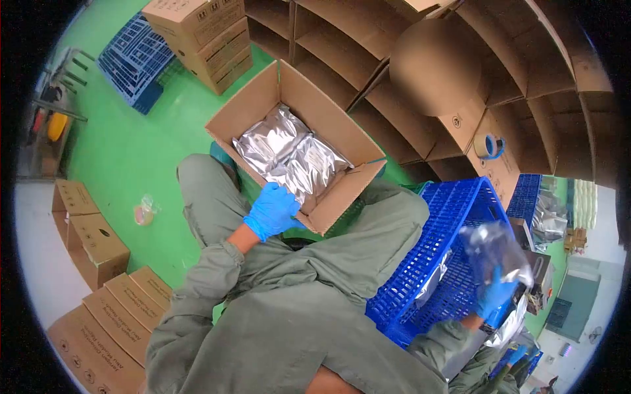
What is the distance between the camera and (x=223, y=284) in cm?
33.3

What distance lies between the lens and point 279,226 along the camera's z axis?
42.0cm

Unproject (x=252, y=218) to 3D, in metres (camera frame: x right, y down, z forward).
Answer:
(-0.149, 0.038, 0.407)

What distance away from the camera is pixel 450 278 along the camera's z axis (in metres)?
0.720

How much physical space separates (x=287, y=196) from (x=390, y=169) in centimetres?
73.0

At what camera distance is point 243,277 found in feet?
1.375

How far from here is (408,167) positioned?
1029 millimetres

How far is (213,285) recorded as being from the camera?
318 mm

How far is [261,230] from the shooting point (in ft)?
1.319

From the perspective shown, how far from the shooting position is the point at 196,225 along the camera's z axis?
38.1 cm

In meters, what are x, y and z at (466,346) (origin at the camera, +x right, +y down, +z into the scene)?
(0.337, 0.347, 0.288)

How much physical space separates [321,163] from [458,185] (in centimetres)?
48.9

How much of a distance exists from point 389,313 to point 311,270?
0.844ft

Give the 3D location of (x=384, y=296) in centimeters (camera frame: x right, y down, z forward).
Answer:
(18.7, 29.3, 54.9)

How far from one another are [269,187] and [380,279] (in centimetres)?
35.8

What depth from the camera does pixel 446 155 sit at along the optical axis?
0.630 meters
